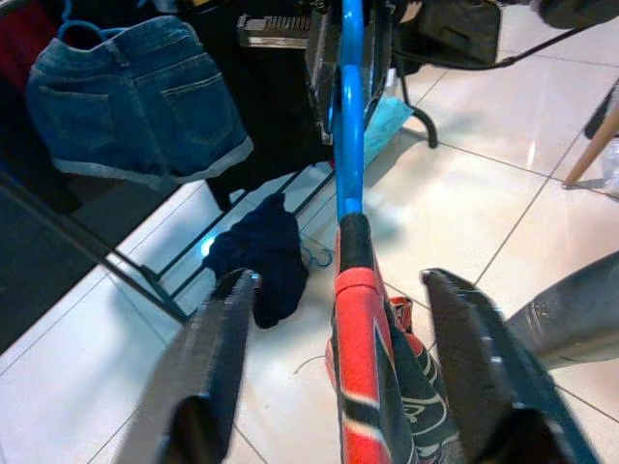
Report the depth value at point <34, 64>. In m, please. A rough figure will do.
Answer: 0.68 m.
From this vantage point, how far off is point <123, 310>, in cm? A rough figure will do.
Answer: 122 cm.
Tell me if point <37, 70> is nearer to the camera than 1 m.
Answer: Yes.
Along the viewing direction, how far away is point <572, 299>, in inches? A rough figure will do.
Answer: 17 in.
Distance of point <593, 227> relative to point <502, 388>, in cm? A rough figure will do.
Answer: 116 cm.
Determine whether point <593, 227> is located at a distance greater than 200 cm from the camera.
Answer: No.
